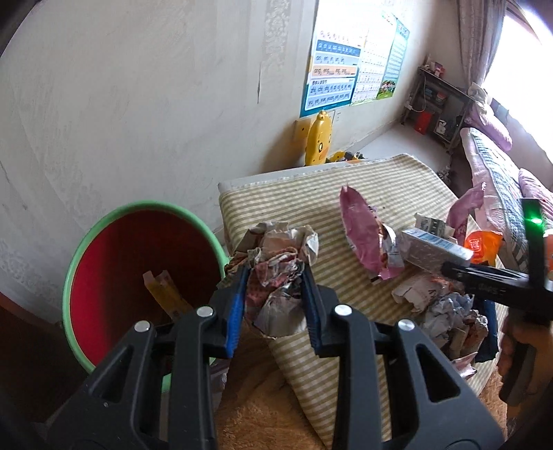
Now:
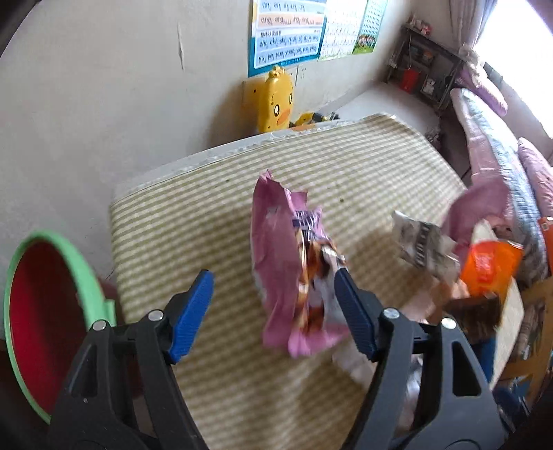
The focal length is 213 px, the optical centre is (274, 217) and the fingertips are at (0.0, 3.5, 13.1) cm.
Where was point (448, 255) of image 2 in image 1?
[450, 238]
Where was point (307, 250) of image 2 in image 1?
[379, 222]
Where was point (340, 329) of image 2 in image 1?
[396, 269]
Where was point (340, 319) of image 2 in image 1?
[395, 262]
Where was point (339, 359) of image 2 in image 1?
[397, 290]
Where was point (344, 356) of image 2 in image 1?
[398, 289]
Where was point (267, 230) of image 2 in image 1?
[351, 214]
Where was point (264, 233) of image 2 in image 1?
[349, 216]
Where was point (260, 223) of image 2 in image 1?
[346, 211]
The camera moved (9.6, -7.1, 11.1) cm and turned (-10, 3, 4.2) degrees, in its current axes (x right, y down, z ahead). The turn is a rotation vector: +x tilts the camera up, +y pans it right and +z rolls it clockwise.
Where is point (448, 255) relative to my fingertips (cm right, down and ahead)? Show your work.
Match in image 1: (450, 238)
Lens distortion: too large to triangulate
Depth by eye ≈ 15.0 cm
Right of the camera ≈ 16.5 cm
Down from the camera ≈ 3.7 cm
Offset = (right, down, depth) - fingertips = (16.5, 3.7, 15.0) - (0.0, 3.5, 13.1) = (16.5, 0.2, 1.9) cm
Would the fingertips close on that exact spot? no
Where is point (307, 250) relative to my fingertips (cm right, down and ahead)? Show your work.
Match in image 1: (379, 222)
Lens distortion: small
Corrected for the turn = (379, 222) rotated by (10, -3, -4.2) degrees = (366, 178)
Parallax in y = 178 - 250 = -72 px
Pixels from centre = 178 - 217 = -39 px
Depth = (focal length × move down - pixels from centre × move ahead) / parallax = (213 × (-7.1) - (-39) × 11.1) / (-72) = (-1512.3 - (-432.9)) / (-72) = -1079.4 / (-72) = 15.0 cm
Right of the camera = (x - centre x) × depth / focal length = (307 - 274) × 15.0 / 213 = 2.3 cm
Down from the camera = (y - centre y) × depth / focal length = (250 - 217) × 15.0 / 213 = 2.3 cm
Offset = (right, down, depth) - fingertips = (2.3, 2.3, 15.0) - (0.0, 3.5, 13.1) = (2.3, -1.2, 1.9) cm
Would the fingertips close on that exact spot? no
